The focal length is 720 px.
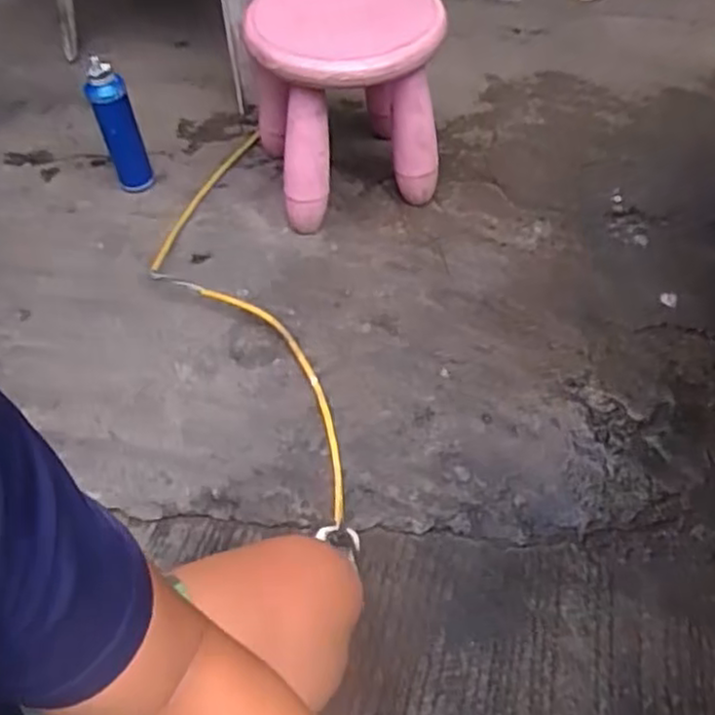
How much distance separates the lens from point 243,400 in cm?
104.4

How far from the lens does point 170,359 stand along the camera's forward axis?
42.63 inches

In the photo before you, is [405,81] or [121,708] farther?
[405,81]

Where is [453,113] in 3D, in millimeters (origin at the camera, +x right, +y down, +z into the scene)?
(179, -457, 1380)

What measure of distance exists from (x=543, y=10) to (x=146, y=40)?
0.883 m

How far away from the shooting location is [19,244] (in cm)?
123.1

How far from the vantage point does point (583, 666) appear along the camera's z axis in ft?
2.736

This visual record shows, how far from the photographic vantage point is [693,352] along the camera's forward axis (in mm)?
1020

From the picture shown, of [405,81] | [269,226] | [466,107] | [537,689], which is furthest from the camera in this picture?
[466,107]

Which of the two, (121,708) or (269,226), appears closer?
(121,708)

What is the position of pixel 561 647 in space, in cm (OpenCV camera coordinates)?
(23.9, 34.1, 85.2)

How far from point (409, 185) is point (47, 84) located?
833mm

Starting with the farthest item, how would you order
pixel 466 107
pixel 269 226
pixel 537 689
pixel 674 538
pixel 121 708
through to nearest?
pixel 466 107, pixel 269 226, pixel 674 538, pixel 537 689, pixel 121 708

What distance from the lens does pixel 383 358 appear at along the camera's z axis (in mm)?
1040

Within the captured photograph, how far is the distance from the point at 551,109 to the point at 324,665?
1115 mm

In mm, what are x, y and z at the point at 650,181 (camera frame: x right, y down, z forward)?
(487, -292, 1237)

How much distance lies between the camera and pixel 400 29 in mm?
1002

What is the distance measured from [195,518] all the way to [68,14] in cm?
114.7

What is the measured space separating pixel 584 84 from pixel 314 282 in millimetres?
740

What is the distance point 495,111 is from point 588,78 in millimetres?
233

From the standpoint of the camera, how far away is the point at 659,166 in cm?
125.5

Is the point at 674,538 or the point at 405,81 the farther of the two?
the point at 405,81

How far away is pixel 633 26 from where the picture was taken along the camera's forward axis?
1583 millimetres
